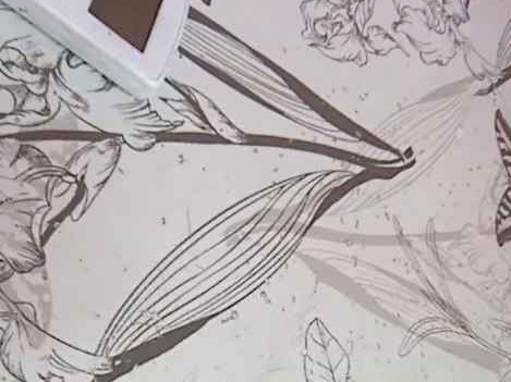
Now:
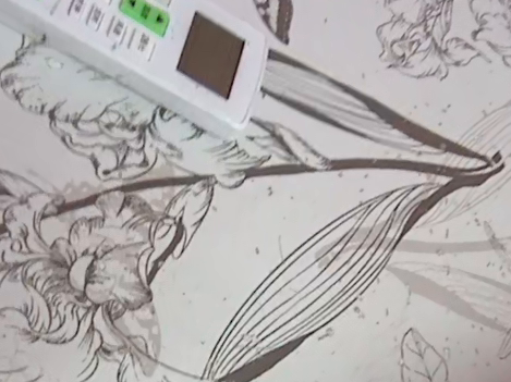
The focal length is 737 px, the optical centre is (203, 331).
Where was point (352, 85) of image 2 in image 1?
[272, 58]
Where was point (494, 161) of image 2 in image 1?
[406, 156]
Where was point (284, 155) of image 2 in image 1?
[199, 122]
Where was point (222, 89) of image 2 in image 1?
[137, 41]
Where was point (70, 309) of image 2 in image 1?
out of view
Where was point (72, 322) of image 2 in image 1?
out of view
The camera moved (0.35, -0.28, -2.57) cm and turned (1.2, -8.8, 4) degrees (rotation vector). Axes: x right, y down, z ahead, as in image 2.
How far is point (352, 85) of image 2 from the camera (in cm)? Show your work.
In image 1: (272, 58)
Lens distortion: small, but non-square pixels can throw off triangulation
Depth ≈ 38.8 cm
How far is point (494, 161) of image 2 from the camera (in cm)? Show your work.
In image 1: (406, 156)
Lens distortion: small, but non-square pixels can throw off triangulation
Depth ≈ 41.7 cm
